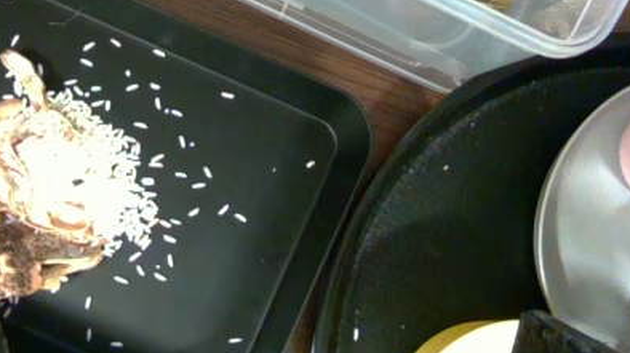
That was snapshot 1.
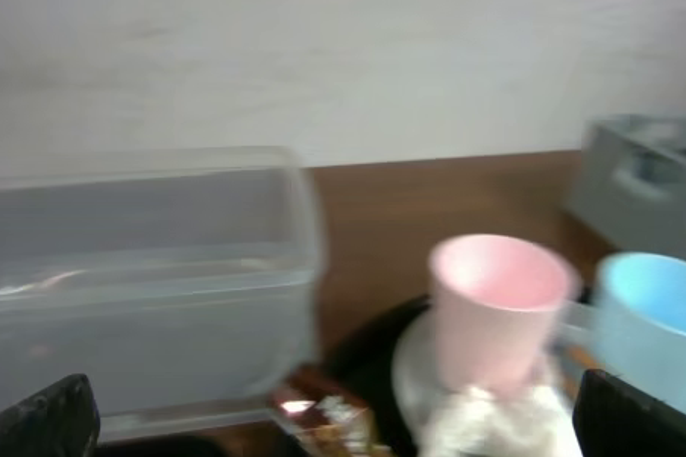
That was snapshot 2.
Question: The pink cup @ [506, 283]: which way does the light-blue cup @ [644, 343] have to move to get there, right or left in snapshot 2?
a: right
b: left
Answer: b

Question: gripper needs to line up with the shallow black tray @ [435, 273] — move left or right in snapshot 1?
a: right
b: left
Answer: a

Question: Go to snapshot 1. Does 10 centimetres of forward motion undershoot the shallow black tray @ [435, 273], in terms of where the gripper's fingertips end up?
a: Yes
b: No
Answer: a

